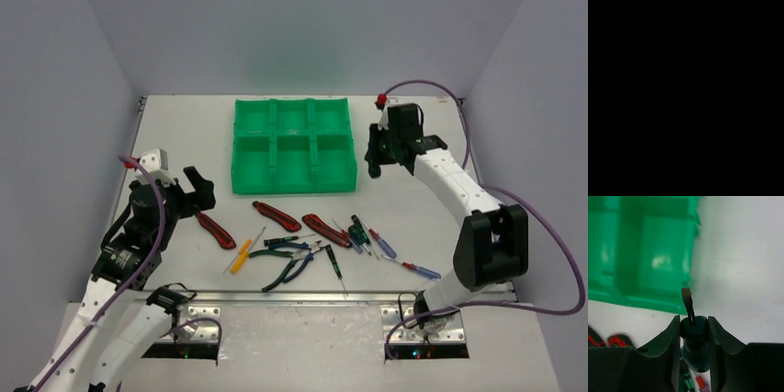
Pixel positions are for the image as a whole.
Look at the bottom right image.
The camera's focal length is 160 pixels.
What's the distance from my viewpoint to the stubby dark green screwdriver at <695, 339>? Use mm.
124 millimetres

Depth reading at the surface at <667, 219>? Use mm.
290 millimetres

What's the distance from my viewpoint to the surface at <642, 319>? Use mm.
320 millimetres

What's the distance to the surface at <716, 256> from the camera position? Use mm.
284 millimetres

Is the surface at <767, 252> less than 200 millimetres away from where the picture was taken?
nope

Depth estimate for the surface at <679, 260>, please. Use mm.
294 millimetres

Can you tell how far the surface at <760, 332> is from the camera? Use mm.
281 millimetres

